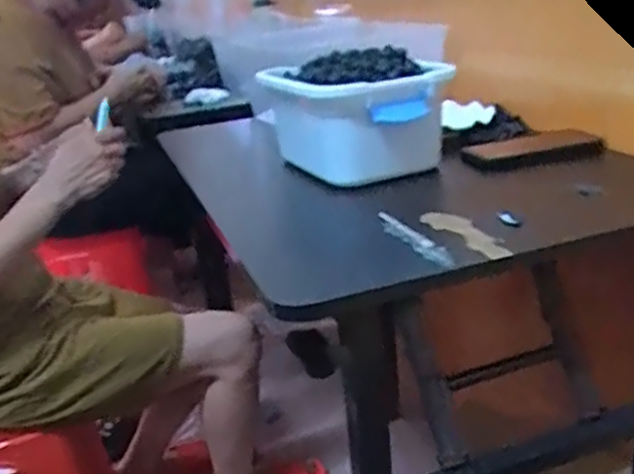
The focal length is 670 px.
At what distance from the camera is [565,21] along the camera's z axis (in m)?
1.024

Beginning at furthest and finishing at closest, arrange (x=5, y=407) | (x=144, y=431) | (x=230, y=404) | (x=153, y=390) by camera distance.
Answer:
(x=144, y=431)
(x=230, y=404)
(x=153, y=390)
(x=5, y=407)

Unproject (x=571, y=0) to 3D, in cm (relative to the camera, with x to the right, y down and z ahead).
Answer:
(38.2, -35.6, 100.9)

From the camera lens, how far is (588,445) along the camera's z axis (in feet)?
2.318

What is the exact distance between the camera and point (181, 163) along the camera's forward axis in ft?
4.324

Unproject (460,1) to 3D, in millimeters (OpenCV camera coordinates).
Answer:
(227, -374, 1064)

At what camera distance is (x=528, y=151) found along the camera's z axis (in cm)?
86.6

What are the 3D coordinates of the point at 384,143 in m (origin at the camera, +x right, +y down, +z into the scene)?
(0.079, -0.110, 0.783)

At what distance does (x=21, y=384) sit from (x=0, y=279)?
0.596 ft

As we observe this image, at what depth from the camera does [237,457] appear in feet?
4.212

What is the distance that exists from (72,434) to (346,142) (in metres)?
0.941

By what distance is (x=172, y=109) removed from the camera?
154.2 centimetres

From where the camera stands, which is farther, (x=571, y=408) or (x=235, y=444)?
(x=235, y=444)

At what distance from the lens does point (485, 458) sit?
683mm

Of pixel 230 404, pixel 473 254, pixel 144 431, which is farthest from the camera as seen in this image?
pixel 144 431

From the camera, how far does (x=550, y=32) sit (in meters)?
1.038

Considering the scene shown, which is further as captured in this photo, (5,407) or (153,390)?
(153,390)

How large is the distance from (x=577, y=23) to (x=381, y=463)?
0.740 m

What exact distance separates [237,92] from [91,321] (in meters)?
0.795

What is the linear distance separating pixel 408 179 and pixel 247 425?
2.091ft

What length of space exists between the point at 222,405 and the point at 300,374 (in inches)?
30.35

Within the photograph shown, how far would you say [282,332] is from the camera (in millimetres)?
2013

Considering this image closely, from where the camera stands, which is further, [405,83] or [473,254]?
[405,83]
